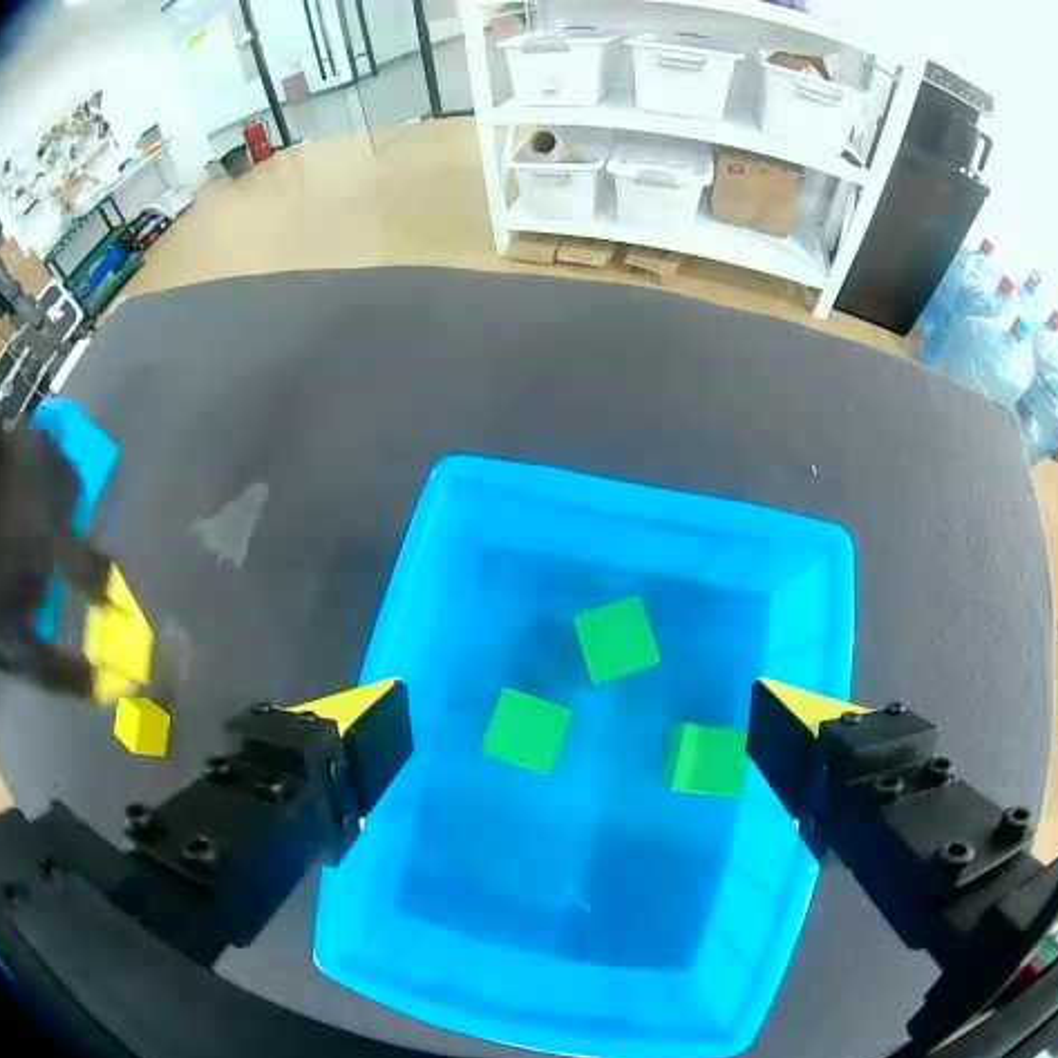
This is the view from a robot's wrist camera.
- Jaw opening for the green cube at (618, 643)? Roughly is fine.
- Around 3 cm.
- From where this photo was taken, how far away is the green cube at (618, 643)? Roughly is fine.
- Around 19 cm.
